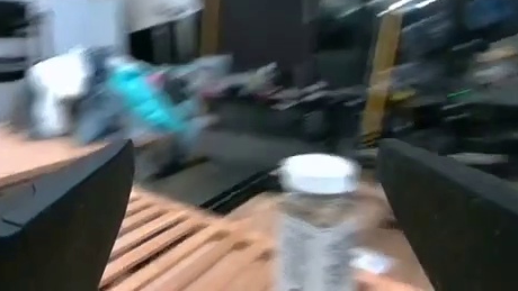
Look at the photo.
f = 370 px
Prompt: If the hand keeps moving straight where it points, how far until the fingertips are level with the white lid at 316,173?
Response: 0.119 meters along the approach axis.

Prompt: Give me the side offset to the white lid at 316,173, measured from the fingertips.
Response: 0.058 meters to the right, more or less.

